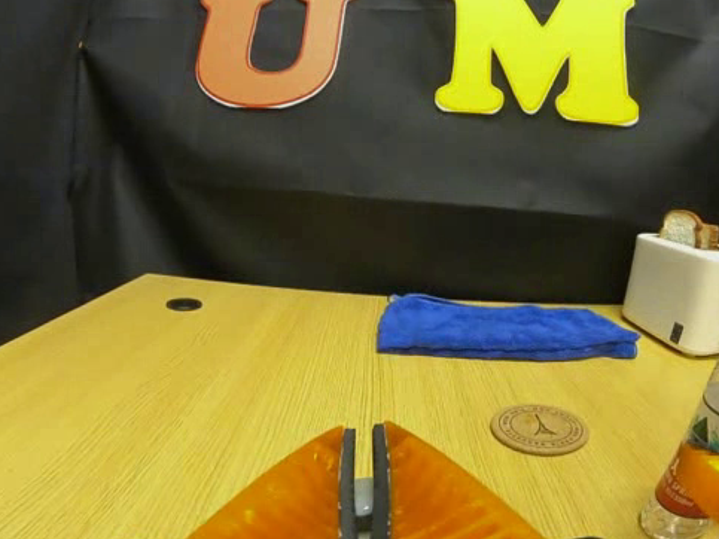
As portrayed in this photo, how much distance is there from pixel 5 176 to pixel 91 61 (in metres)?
0.32

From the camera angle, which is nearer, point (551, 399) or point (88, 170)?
point (551, 399)

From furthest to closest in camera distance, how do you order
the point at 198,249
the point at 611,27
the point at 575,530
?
the point at 198,249 → the point at 611,27 → the point at 575,530

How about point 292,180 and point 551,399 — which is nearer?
point 551,399

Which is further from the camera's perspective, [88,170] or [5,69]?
[88,170]

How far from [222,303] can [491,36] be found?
0.65 metres

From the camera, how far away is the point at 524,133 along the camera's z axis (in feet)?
2.25

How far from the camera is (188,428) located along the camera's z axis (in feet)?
1.18

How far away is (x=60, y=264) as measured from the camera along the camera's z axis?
838mm

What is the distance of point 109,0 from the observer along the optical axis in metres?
0.75

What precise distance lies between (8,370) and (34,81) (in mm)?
663

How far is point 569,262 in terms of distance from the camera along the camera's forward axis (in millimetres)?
719

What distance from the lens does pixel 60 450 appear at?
0.958ft

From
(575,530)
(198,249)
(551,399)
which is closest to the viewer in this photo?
(575,530)

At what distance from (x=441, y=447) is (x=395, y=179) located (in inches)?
19.46

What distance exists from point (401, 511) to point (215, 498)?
0.760 ft

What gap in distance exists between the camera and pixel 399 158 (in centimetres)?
72.7

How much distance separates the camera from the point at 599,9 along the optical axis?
23.97 inches

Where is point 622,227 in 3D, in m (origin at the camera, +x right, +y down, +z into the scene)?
(0.427, -0.072, 0.683)

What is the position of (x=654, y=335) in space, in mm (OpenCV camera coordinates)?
(423, 116, 586)

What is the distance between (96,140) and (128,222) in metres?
0.20

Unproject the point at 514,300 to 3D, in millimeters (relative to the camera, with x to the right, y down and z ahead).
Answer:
(255, 59, 753)

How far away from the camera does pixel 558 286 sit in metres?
0.73
